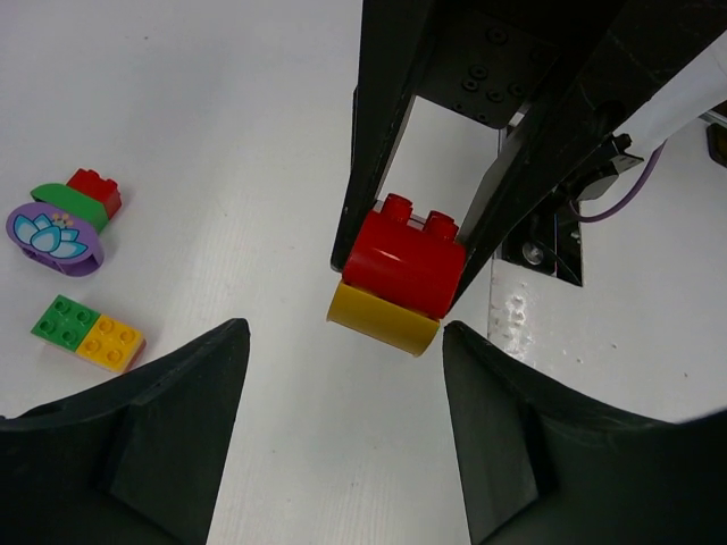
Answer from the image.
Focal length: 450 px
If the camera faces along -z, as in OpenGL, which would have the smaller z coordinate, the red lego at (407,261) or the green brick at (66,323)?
The green brick
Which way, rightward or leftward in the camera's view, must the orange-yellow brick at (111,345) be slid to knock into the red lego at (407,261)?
Rightward
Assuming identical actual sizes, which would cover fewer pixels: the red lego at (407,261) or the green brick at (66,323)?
The green brick
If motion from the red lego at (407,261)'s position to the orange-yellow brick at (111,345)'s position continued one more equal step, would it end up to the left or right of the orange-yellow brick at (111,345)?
Left
